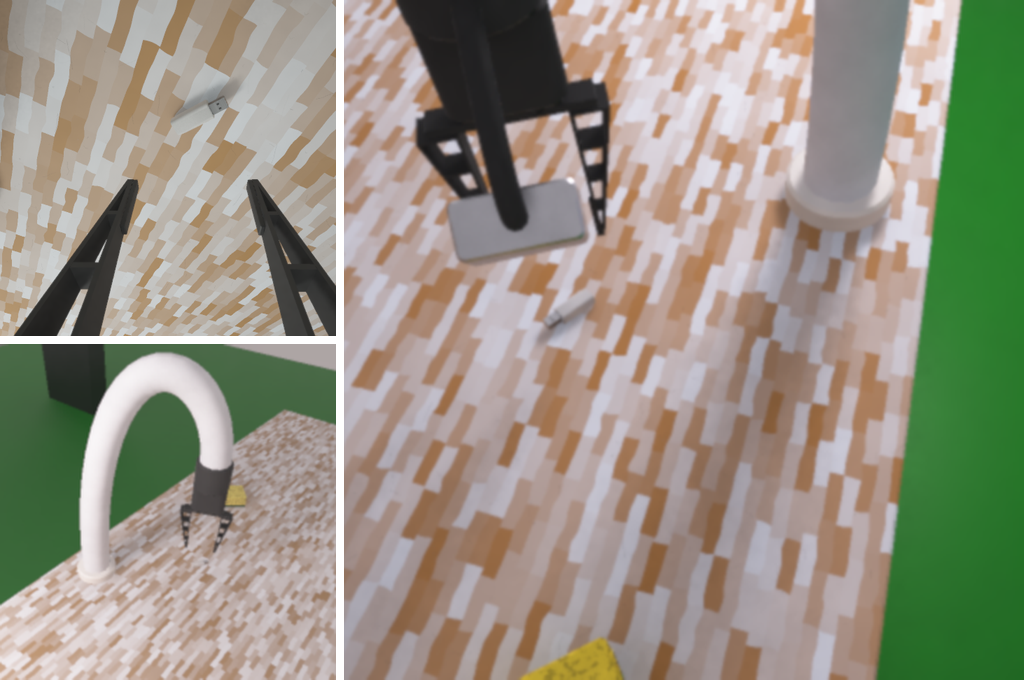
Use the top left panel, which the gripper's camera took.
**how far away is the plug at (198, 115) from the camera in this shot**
~177 mm

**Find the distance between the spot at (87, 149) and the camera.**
~217 mm

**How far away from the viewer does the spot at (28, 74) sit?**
~187 mm

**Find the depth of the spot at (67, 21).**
~164 mm

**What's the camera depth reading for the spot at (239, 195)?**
~226 mm

